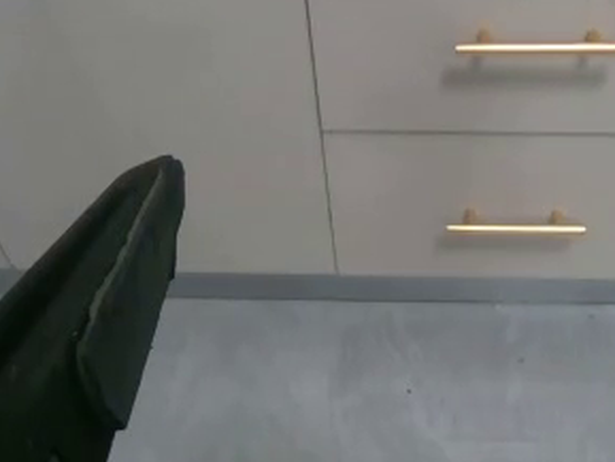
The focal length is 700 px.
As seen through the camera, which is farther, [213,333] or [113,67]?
[213,333]

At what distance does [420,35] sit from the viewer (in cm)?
61.8

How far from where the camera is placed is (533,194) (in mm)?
733

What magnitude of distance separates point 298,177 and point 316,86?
124 millimetres

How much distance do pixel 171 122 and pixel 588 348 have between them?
23.19 inches

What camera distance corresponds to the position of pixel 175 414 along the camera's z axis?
0.898 m

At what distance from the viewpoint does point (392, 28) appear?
617mm

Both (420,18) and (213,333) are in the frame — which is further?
(213,333)

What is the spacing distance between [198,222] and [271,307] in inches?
7.73

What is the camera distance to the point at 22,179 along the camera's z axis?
83.0 cm

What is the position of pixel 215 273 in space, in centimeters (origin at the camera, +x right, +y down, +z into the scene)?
(-11.9, 5.5, 94.5)

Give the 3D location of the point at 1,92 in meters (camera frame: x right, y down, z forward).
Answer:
(-0.308, -0.142, 0.740)

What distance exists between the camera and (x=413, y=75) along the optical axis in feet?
2.133

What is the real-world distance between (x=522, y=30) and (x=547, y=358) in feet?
1.508

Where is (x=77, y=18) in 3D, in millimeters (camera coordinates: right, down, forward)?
(-211, -198, 664)

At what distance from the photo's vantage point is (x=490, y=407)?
841 mm

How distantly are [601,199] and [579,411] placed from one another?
0.275m

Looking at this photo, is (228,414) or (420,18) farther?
(228,414)

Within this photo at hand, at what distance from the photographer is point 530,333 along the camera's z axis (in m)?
0.902

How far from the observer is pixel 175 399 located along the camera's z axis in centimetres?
91.1

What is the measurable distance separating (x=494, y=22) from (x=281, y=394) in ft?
1.741
